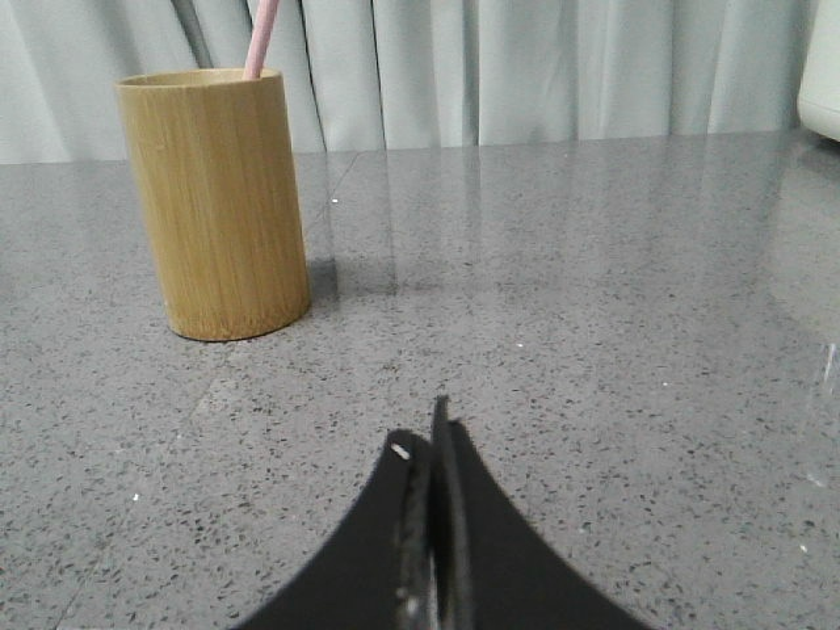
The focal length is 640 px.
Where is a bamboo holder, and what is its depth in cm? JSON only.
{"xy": [208, 143], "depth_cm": 30.2}
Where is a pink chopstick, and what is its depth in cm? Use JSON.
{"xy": [255, 59], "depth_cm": 30.5}
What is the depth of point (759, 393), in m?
0.28
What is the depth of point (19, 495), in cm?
24.5
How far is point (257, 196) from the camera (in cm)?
32.2
